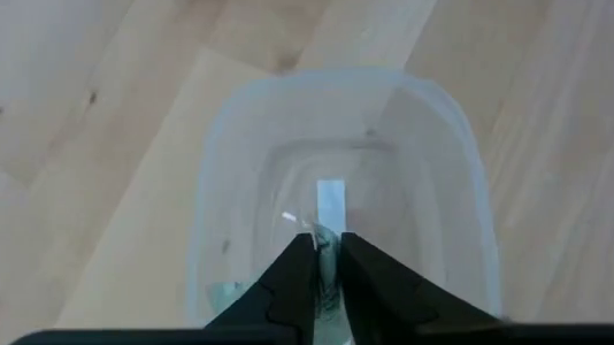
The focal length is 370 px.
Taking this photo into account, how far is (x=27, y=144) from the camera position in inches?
6.93

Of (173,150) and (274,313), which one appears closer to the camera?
(274,313)

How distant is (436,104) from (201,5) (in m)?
0.124

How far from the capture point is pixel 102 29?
185 millimetres

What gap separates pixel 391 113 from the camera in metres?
0.171

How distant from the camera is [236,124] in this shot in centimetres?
17.3

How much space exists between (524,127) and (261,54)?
124 mm

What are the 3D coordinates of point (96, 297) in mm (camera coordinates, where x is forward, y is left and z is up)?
(161, 95, -56)

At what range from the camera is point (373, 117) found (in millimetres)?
171

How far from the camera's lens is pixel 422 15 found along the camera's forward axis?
179mm

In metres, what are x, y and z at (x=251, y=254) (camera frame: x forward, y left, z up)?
(0.161, 0.024, -0.036)

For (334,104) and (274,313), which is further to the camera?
(334,104)

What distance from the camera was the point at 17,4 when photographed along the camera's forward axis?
19.0 cm

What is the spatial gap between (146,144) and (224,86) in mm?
46

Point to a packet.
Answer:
(323, 245)

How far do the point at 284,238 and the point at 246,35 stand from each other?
0.100 m

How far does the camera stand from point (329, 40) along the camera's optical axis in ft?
0.586

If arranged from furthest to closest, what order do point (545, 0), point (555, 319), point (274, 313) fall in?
1. point (545, 0)
2. point (555, 319)
3. point (274, 313)
